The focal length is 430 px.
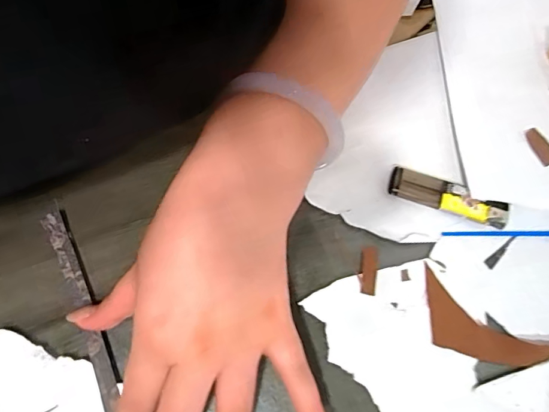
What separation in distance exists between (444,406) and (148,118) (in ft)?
0.911

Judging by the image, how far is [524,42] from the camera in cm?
35.4

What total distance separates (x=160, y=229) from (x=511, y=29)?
13.37 inches

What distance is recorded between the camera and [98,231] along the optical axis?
12.25 inches

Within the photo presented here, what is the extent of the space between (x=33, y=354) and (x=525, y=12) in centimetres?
46.1

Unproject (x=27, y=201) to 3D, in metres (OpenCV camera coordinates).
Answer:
(-0.177, -0.005, 0.310)

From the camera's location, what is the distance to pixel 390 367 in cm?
28.0

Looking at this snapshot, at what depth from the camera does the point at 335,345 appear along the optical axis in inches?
11.14

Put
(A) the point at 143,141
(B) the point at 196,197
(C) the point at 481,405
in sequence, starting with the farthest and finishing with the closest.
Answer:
(A) the point at 143,141, (C) the point at 481,405, (B) the point at 196,197

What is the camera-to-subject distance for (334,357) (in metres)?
0.281

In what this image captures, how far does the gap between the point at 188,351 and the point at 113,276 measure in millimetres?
105

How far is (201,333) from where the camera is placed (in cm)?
22.4

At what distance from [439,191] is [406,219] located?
0.033 m

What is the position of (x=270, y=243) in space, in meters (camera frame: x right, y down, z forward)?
(-0.002, 0.018, 0.238)

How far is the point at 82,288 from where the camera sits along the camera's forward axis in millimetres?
291

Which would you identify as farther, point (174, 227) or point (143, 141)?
point (143, 141)

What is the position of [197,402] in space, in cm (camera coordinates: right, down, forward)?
(-3.9, 9.7, 23.5)

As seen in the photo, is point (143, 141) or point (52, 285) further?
point (143, 141)

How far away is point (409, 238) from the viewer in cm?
30.4

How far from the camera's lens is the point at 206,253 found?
0.222 metres

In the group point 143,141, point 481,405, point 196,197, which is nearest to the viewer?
point 196,197
